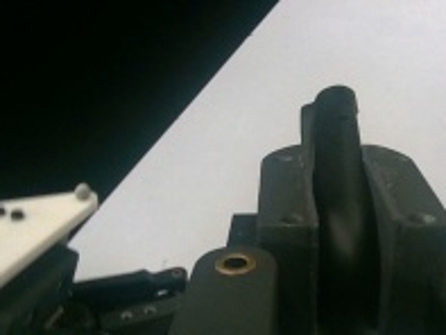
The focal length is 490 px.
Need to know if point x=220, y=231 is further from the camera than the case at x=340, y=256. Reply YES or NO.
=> YES
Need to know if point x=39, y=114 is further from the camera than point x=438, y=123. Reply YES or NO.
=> YES
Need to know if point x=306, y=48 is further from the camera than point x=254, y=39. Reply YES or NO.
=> NO
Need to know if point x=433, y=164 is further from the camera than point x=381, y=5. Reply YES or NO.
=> NO
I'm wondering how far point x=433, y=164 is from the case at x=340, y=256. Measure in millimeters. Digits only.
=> 242
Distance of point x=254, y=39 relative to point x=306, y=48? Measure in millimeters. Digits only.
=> 93
